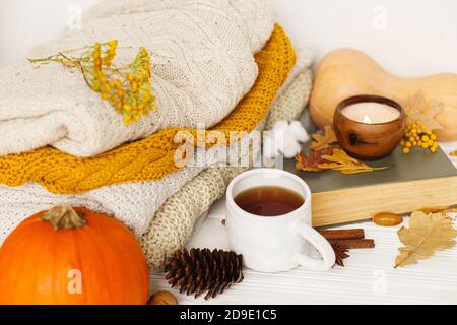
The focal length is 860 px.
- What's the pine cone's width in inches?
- The breadth of the pine cone is about 2.0 inches.
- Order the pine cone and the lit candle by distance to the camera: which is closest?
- Of the lit candle and the pine cone, the one nearer the lens is the pine cone.
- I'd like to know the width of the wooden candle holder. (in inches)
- Width-wise, the wooden candle holder comes in at 3.2 inches.
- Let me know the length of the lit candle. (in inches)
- The physical length of the lit candle comes to roughly 2.7 inches.
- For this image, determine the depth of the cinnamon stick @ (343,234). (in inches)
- The cinnamon stick @ (343,234) appears at a camera distance of 37.4 inches.
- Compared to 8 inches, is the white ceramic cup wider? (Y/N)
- N.
